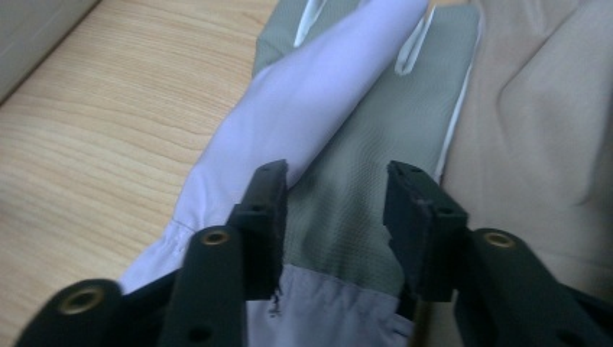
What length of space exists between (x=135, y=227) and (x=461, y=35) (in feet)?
0.631

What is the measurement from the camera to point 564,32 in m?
0.145

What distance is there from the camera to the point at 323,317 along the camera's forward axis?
8.3 centimetres

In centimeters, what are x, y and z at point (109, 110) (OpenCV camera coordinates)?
(-12.5, -4.0, 19.8)

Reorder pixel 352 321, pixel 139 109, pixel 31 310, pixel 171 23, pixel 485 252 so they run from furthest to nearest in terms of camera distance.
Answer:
1. pixel 171 23
2. pixel 139 109
3. pixel 31 310
4. pixel 352 321
5. pixel 485 252

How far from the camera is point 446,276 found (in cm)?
7.2

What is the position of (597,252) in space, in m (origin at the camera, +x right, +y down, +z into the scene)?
(0.104, 0.028, 0.112)

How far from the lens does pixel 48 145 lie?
19.2cm

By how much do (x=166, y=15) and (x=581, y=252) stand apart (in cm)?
27.8

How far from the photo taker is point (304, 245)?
0.308 feet

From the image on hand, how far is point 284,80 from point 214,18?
149 mm

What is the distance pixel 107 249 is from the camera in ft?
0.509

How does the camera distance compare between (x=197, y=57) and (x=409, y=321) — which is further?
(x=197, y=57)

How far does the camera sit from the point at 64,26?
0.234 meters

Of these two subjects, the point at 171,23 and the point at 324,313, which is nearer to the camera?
the point at 324,313

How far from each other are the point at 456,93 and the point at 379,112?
0.036 m

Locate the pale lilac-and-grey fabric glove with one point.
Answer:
(340,136)

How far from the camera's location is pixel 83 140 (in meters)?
0.190
